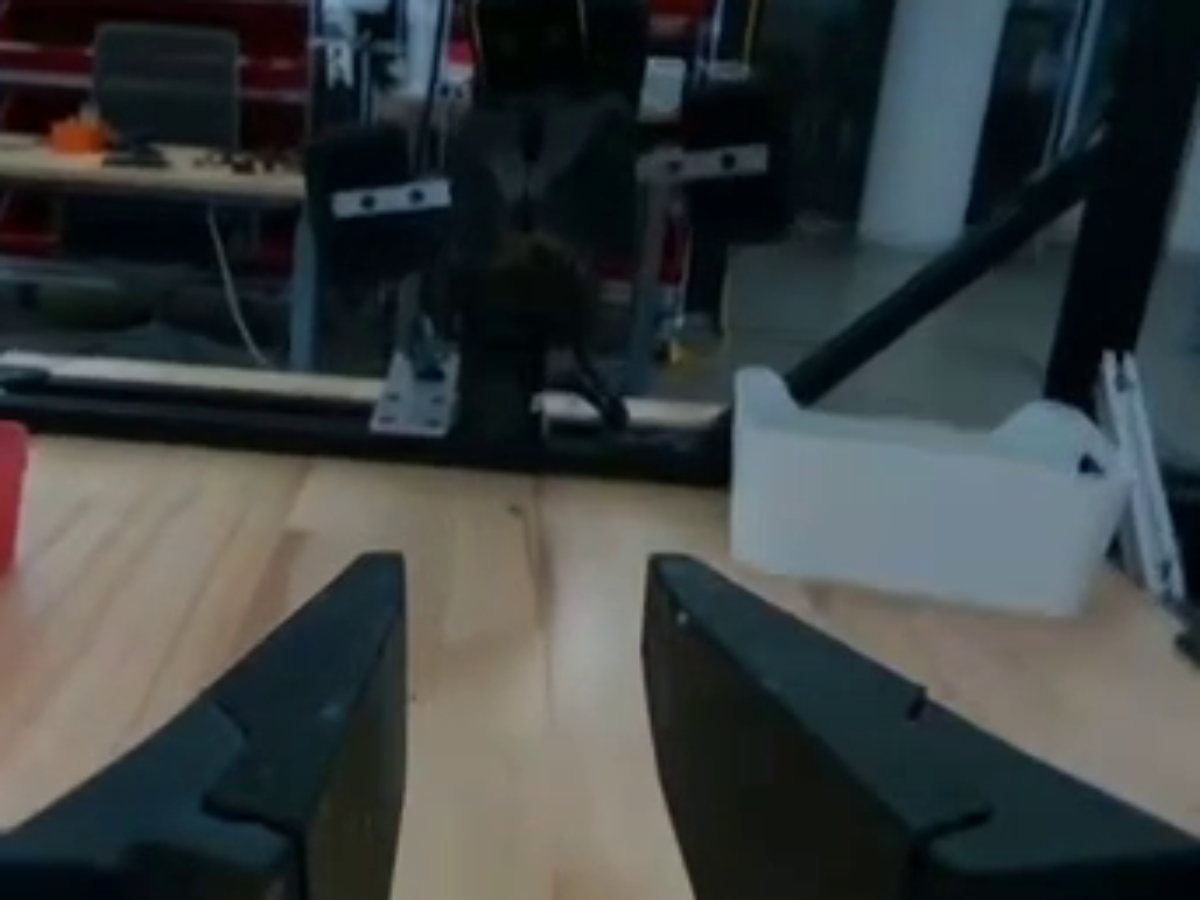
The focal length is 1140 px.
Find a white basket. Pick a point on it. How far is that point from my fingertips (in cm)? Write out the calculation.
Where the fingertips would meet: pixel (543, 615), depth ≈ 11.0 cm
White basket: pixel (893, 506), depth ≈ 57.6 cm
Forward = object depth - fingertip depth = 57.6 - 11.0 = 46.6 cm
Right of the fingertips ≈ 22.2 cm
Down from the fingertips ≈ 2.6 cm
Distance = sqrt(forward^2 + right^2 + down^2) = sqrt(46.6^2 + 22.2^2 + 2.6^2) = 51.7 cm
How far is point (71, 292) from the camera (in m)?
3.488
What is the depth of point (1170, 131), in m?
0.654
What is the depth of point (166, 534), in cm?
61.5
